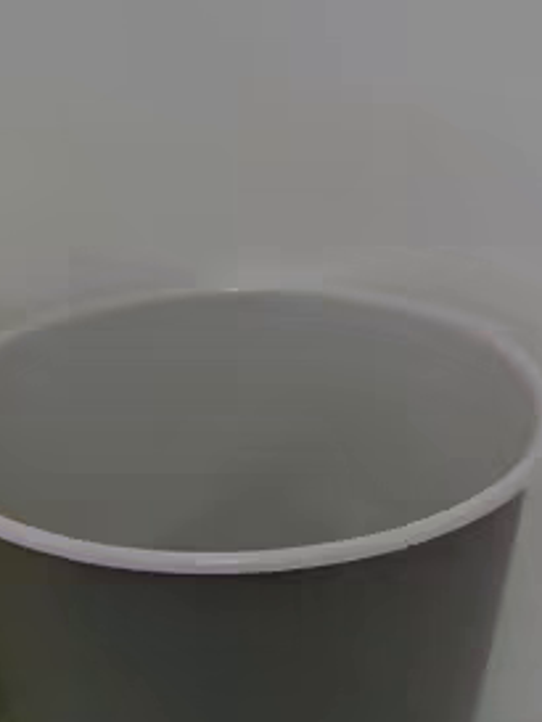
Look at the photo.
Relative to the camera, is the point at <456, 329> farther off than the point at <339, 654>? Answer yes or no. Yes.
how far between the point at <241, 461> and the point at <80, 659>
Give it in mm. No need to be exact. 176
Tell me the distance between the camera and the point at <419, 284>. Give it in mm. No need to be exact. 429
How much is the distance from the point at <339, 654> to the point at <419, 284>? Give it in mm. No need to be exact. 192
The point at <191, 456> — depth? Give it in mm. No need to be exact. 442
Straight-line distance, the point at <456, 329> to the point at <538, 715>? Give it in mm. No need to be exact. 225
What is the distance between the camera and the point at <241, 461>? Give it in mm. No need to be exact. 446
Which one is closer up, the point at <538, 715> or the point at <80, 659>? point at <80, 659>
